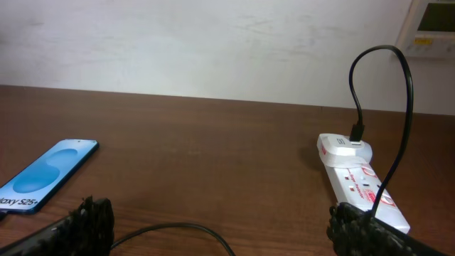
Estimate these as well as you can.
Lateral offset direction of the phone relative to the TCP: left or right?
left

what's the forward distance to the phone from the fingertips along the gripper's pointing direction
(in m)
0.171 m

